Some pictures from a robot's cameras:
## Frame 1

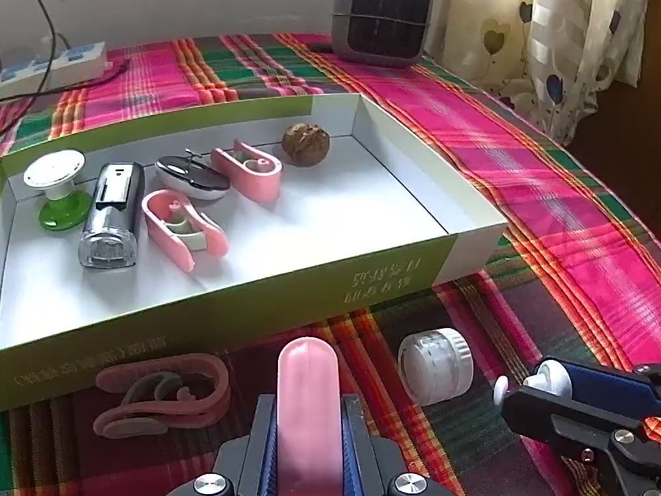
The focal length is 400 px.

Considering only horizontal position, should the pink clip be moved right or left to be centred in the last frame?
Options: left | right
right
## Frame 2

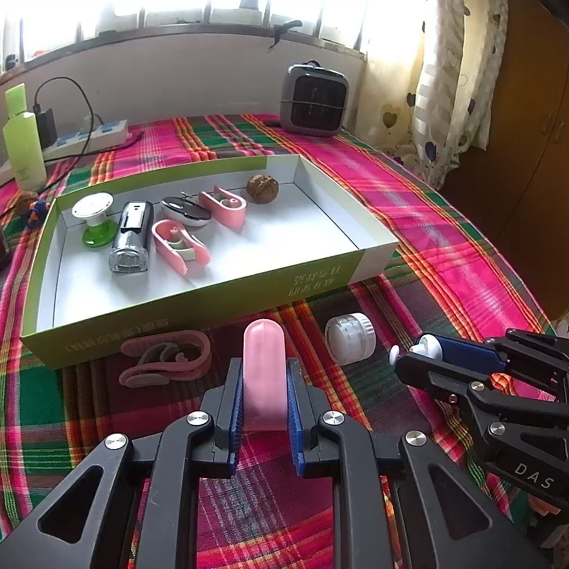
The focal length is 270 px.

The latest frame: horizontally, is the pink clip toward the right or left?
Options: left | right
left
